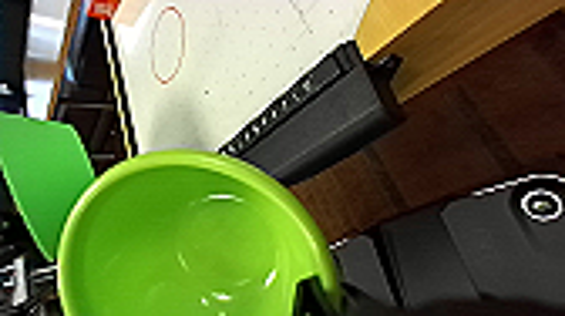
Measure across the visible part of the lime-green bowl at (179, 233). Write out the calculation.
Real span ≈ 11.8 cm
Edge pixels: (65, 233), (317, 233)
Span in the image = 317 - 65 = 252 px
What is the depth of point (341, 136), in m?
0.26
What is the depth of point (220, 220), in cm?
17.0
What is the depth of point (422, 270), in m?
0.71
